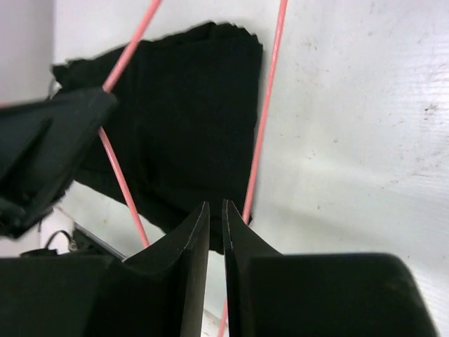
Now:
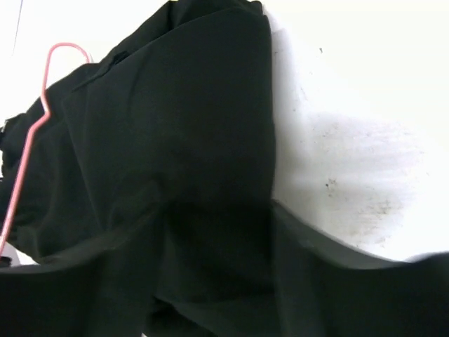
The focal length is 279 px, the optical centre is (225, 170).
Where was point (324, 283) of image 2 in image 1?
on the gripper
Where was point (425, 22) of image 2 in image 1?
out of view
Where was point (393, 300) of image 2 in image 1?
on the gripper
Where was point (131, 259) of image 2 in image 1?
on the gripper
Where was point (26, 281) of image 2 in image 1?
on the gripper
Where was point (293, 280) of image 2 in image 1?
on the gripper
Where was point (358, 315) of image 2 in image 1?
on the gripper
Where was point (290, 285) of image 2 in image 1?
on the gripper
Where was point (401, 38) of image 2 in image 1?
out of view
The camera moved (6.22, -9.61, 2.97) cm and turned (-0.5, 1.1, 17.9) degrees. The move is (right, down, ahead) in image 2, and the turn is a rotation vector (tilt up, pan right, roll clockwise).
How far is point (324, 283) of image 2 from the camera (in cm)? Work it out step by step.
Same point in image 1: it moves with the camera, so can't triangulate
Depth ≈ 6.1 cm
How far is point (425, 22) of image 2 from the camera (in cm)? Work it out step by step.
Same point in image 1: out of view, so can't triangulate
Depth ≈ 13.0 cm
